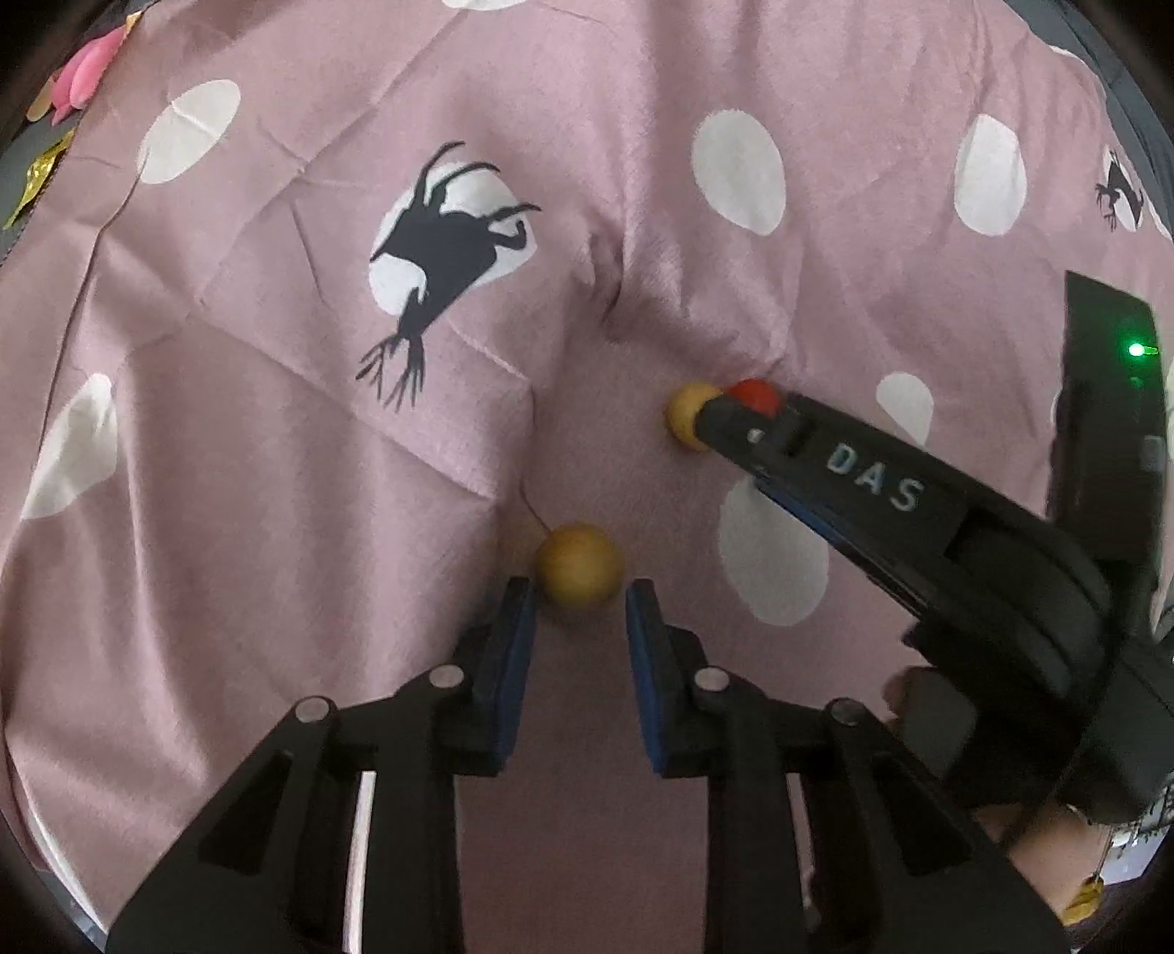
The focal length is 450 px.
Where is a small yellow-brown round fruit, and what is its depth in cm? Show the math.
Location: (580, 564)
Opposite edges: (536, 568), (623, 562)
Span in pixels = √((623 − 536)² + (568 − 562)²) = 87 px
True span ≈ 2.4 cm
Depth = focal length × true span / span in pixels = 450 × 2.4 / 87 = 12.4 cm
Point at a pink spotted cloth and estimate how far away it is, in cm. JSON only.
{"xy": [841, 200], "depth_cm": 18.4}
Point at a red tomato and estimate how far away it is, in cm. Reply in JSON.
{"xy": [752, 392], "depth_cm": 17.8}
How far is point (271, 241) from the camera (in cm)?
12.7
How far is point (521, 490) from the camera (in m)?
0.142
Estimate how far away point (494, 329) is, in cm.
11.9
